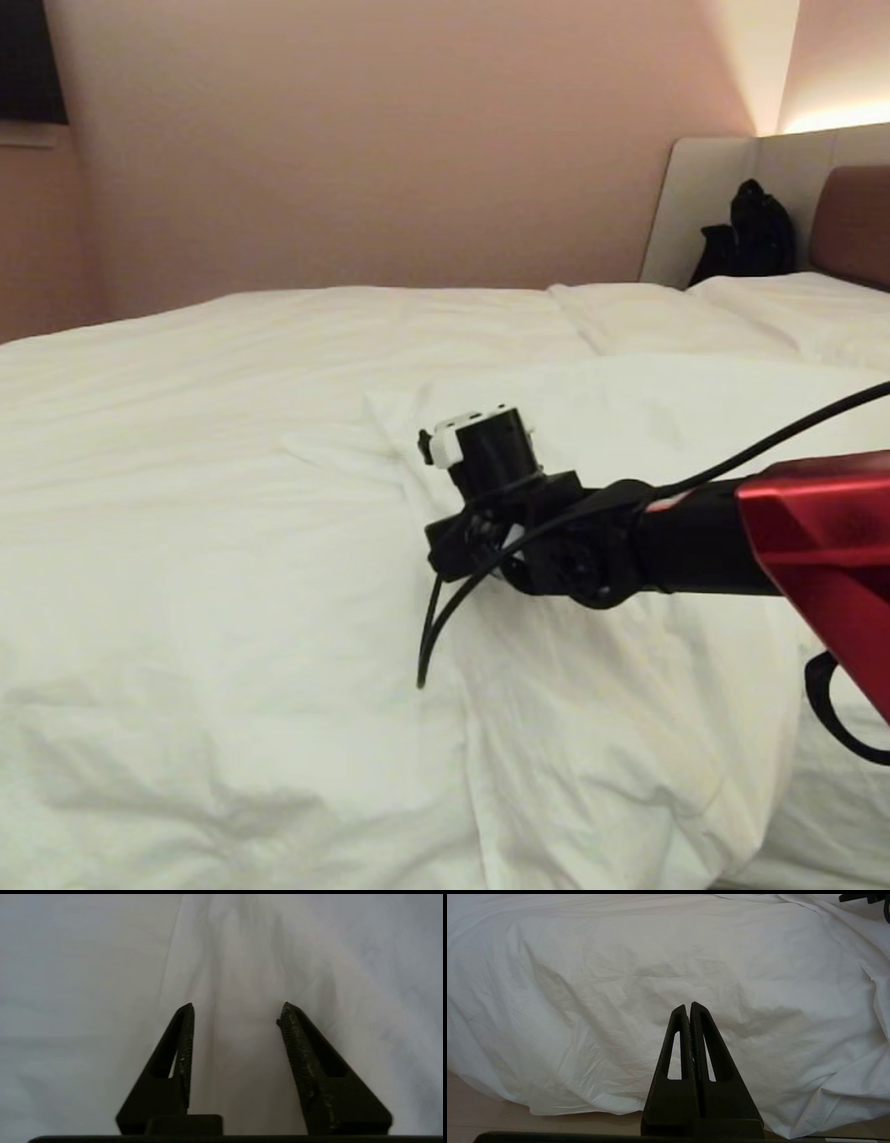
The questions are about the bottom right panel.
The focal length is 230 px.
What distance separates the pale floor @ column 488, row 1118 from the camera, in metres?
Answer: About 0.783 m.
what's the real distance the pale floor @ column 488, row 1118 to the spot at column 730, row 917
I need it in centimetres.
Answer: Roughly 100.1 cm in a straight line.
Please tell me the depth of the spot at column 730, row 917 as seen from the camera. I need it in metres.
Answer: Around 0.468 m.
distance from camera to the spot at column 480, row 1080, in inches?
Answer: It's 21.7 in away.
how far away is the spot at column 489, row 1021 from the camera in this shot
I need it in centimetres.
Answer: Around 47.5 cm.
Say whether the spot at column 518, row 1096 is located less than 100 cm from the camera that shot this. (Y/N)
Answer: Y
